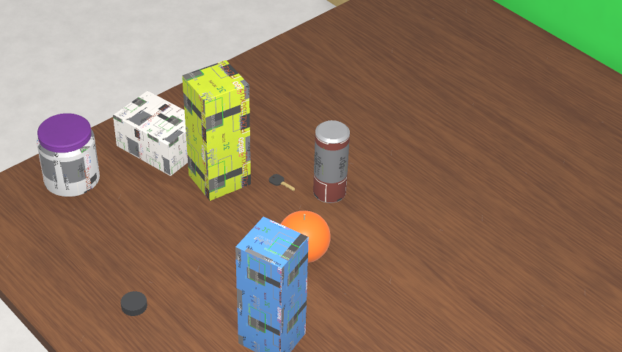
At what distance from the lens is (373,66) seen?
207.7 cm

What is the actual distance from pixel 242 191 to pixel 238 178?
0.083 feet

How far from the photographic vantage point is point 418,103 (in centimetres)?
200.0

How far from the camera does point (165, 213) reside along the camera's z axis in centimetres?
178.3

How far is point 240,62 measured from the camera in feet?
6.809

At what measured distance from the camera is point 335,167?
1752 millimetres

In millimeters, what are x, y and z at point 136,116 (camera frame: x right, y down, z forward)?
(-284, -98, 1849)

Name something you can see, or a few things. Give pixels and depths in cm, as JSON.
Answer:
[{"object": "jar", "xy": [67, 155], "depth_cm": 174.2}]

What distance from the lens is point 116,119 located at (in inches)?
72.90

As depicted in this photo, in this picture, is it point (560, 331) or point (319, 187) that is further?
point (319, 187)

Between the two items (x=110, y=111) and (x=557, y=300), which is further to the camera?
(x=110, y=111)

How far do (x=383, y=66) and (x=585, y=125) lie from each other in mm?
378

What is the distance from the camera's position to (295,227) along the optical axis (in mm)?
1667

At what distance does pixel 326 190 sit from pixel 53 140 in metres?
0.429

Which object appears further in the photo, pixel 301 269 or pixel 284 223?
pixel 284 223

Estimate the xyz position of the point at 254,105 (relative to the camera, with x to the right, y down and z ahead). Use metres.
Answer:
(-0.100, -0.124, 1.986)

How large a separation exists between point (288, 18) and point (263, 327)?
2347 millimetres

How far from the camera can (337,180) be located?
177.2 cm
